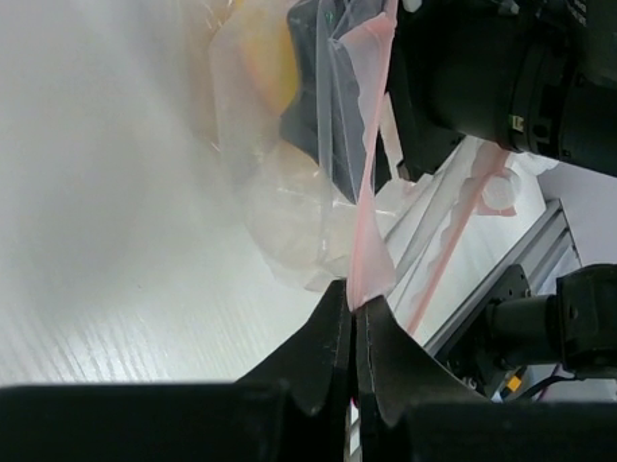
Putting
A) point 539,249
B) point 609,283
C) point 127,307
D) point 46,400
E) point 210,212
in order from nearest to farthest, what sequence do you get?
point 46,400
point 127,307
point 210,212
point 609,283
point 539,249

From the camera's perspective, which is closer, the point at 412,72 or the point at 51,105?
the point at 412,72

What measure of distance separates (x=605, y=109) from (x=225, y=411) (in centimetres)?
16.7

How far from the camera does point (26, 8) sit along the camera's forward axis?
246 millimetres

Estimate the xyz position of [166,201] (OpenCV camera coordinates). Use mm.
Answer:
(-73, -15, 280)

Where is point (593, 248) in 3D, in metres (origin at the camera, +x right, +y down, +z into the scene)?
(0.404, 0.025, 0.715)

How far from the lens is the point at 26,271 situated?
22.6cm

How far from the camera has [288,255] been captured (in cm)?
31.1

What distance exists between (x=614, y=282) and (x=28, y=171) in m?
0.406

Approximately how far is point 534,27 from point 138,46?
202 mm

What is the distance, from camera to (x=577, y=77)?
0.534ft

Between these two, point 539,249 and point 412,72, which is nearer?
point 412,72

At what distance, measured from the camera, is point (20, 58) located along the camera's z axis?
24.1 cm

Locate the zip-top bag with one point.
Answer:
[295,220]

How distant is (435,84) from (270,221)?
0.133 meters

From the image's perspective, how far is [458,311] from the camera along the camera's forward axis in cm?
46.9

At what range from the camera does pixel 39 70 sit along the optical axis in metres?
0.246

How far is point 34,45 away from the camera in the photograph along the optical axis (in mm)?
246
